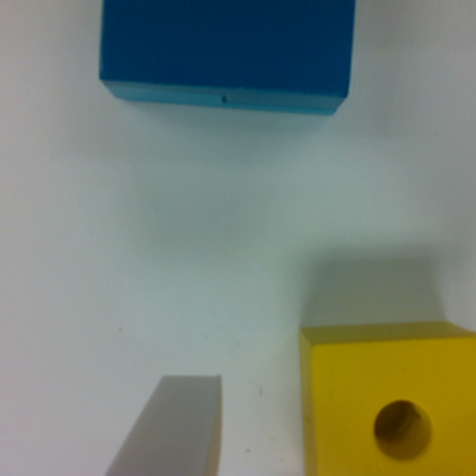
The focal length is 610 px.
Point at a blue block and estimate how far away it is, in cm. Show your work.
Position in the image: (227, 46)
Edges: (100, 57), (350, 57)
Span in pixels = 350 - 100 = 250 px
Physical span ≈ 6.4 cm
Distance from the camera = focal length · physical span / span in pixels = 610 · 6.4 / 250 = 15.6 cm
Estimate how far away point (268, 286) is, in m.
0.18
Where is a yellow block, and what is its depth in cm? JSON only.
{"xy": [395, 395], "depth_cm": 15.8}
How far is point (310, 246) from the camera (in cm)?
18.6
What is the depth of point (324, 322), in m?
0.19
